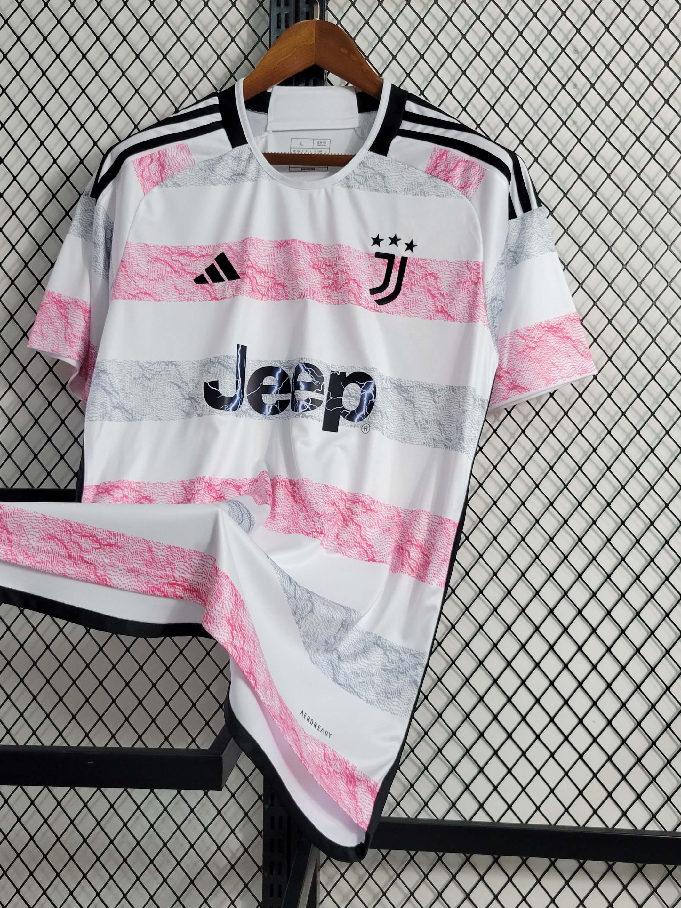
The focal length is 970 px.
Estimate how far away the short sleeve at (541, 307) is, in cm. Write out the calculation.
Edges: (508, 220), (563, 384)
Real span ≈ 18.7 cm
Apparent span = √((563 - 508)² + (384 - 220)²) = 173 px
Distance from the camera = focal length × real span / apparent span = 970 × 18.7 / 173 = 104.8 cm
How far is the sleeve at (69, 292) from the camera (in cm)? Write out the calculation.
Edges: (90, 185), (86, 399)
Real span ≈ 24.0 cm
Apparent span = √((90 - 86)² + (399 - 185)²) = 214 px
Distance from the camera = focal length × real span / apparent span = 970 × 24.0 / 214 = 108.8 cm
